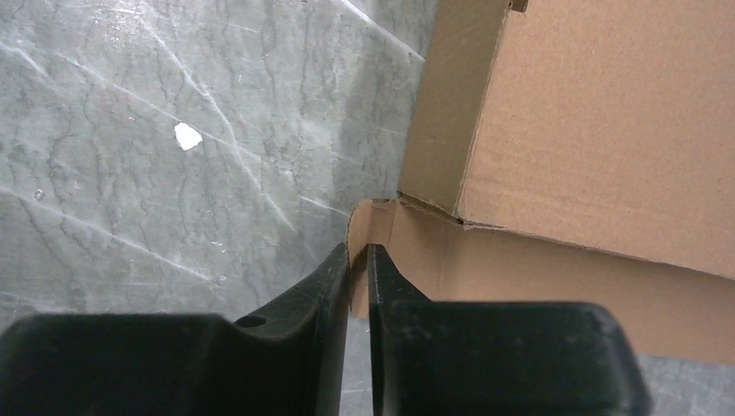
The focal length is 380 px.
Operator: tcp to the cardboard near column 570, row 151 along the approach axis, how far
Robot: Roughly 7 millimetres.
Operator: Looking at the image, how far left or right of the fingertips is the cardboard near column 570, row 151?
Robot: Right 68 millimetres.
